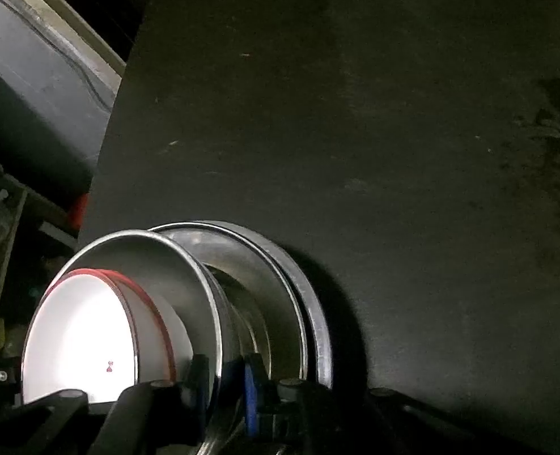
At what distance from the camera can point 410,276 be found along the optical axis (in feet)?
0.681

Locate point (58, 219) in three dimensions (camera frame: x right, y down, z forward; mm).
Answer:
(-725, -36, 1249)

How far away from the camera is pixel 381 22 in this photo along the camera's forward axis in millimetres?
300

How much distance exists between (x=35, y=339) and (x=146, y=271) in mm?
57

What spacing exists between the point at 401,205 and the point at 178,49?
28.2 centimetres

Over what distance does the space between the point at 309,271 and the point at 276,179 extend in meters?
0.068

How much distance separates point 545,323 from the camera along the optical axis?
0.171 metres

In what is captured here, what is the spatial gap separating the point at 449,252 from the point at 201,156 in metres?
0.184

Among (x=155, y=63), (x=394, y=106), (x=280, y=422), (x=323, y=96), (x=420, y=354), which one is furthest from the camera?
(x=155, y=63)

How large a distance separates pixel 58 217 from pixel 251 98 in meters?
1.175

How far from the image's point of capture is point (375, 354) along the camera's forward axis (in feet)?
0.643

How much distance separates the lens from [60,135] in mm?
1075

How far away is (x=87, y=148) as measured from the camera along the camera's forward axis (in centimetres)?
114.4

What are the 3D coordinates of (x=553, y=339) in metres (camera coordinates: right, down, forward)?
(0.133, 0.049, 0.166)

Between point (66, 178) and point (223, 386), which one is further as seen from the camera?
point (66, 178)

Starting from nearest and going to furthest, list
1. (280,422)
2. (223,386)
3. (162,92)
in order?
(280,422)
(223,386)
(162,92)

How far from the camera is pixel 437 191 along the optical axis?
0.730 feet

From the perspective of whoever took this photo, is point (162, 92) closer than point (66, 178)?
Yes

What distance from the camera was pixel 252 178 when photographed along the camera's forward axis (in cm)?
27.3

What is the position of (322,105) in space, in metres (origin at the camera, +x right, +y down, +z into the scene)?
(0.030, -0.084, 0.281)

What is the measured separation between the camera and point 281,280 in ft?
0.588

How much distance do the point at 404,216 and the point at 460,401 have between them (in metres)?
0.101

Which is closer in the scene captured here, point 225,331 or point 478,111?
point 225,331
